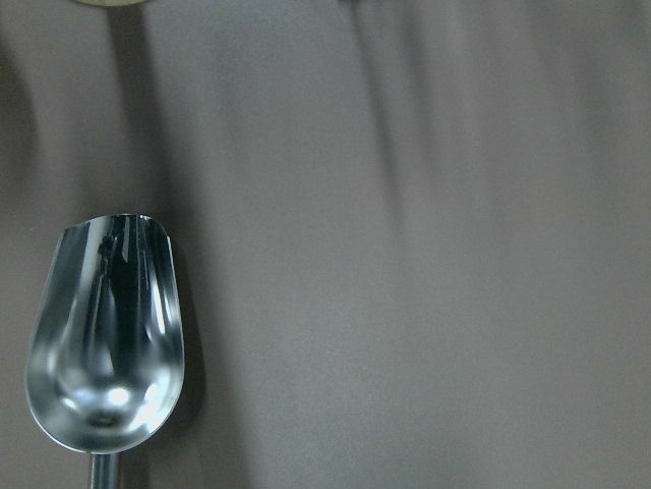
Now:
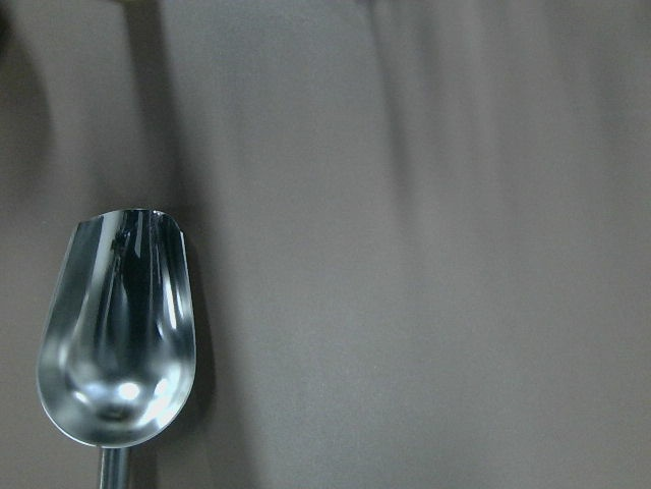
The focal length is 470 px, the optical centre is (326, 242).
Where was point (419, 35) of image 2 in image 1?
[403, 36]
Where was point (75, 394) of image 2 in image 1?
[65, 401]
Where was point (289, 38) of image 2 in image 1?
[273, 41]
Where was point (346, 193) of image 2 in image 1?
[333, 194]
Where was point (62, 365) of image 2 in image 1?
[51, 371]
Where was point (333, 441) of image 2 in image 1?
[324, 443]
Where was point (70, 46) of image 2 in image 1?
[54, 52]
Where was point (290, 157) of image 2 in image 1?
[276, 159]
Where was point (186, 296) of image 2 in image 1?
[174, 301]
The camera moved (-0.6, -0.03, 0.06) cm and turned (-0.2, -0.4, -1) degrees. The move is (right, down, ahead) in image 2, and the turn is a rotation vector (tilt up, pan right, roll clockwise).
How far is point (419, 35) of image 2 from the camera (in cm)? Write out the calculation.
Same point in image 1: (403, 36)
Lens distortion: small
With the camera's turn undone = (403, 36) rotated by (0.2, 0.4, 1) degrees = (410, 35)
Disparity in x = 410 - 419 = -9 px, too small to triangulate
Depth ≈ 31.8 cm
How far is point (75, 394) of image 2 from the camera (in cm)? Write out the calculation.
Same point in image 1: (65, 401)
Lens distortion: small
With the camera's turn undone = (65, 401) rotated by (0.2, 0.4, 1) degrees = (67, 394)
Disparity in x = 67 - 75 = -8 px, too small to triangulate
Depth ≈ 29.1 cm
